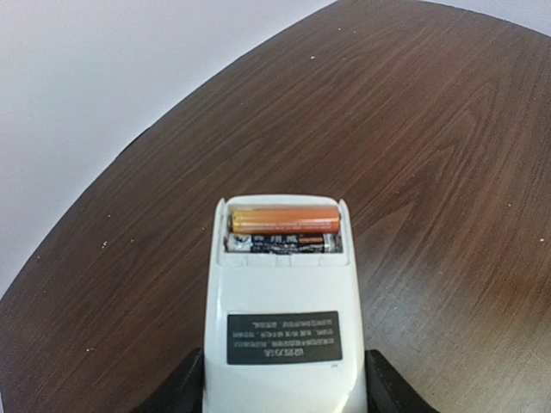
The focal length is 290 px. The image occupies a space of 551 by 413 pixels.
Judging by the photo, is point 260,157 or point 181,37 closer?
point 260,157

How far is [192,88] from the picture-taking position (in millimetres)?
493

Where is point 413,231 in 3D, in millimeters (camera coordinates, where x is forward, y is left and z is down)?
(219, -107, 13)

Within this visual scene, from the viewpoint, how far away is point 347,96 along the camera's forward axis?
0.334m

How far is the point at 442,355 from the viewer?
0.163 meters

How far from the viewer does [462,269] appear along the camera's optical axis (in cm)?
18.9

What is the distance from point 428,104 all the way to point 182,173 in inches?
12.22

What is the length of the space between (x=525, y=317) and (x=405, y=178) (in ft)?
0.523

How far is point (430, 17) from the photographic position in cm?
40.3

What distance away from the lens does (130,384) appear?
22.0 centimetres

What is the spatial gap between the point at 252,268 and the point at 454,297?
0.163 metres

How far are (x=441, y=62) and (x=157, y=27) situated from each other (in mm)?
453

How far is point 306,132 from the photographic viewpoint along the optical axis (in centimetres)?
32.0

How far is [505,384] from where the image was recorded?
13.4cm

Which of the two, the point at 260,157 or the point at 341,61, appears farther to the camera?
the point at 341,61

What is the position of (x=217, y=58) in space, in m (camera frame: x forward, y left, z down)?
(0.490, 0.125, -0.301)

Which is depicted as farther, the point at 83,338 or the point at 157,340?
the point at 83,338

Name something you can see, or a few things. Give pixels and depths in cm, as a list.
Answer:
- remote control [282, 301]: 9.4 cm
